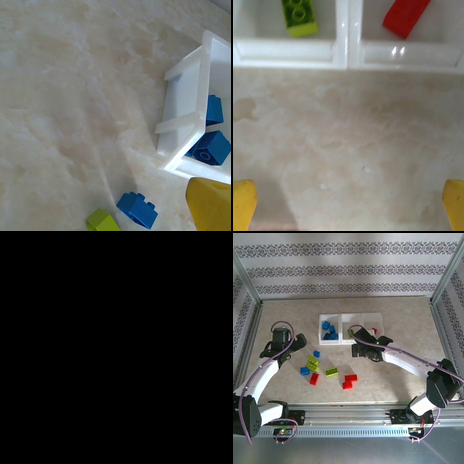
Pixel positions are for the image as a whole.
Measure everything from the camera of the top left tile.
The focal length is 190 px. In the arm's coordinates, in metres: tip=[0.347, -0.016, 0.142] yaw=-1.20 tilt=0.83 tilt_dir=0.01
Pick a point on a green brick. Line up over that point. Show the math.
Green brick: at (102, 221)
Going straight down, the gripper lands at: (49, 180)
Gap right in the image ≈ 0.049 m
Gap up in the image ≈ -0.039 m
Image right, in the arm's axes = (cos(yaw), sin(yaw)) = (cos(-1.20), sin(-1.20)) = (0.362, -0.932)
Image up, in the arm's axes = (-sin(yaw), cos(yaw)) = (0.932, 0.362)
Move = gap right × image right + gap up × image up = 0.049 × (0.362, -0.932) + (-0.039) × (0.932, 0.362) = (-0.019, -0.060) m
Target = tip + move = (0.347, -0.016) + (-0.019, -0.060) = (0.328, -0.076) m
Distance to move = √((-0.019)² + (-0.060)²) = 0.063 m
Lined up before moving (within 0.02 m)? 0.063 ≥ 0.02, so no
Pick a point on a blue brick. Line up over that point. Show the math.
Blue brick: at (137, 209)
Going straight down, the gripper lands at: (49, 180)
Gap right in the image ≈ 0.089 m
Gap up in the image ≈ -0.029 m
Image right, in the arm's axes = (cos(yaw), sin(yaw)) = (cos(-1.20), sin(-1.20)) = (0.362, -0.932)
Image up, in the arm's axes = (-sin(yaw), cos(yaw)) = (0.932, 0.362)
Move = gap right × image right + gap up × image up = 0.089 × (0.362, -0.932) + (-0.029) × (0.932, 0.362) = (0.005, -0.093) m
Target = tip + move = (0.347, -0.016) + (0.005, -0.093) = (0.352, -0.109) m
Distance to move = √(0.005² + (-0.093)²) = 0.093 m
Lined up before moving (within 0.02 m)? 0.093 ≥ 0.02, so no
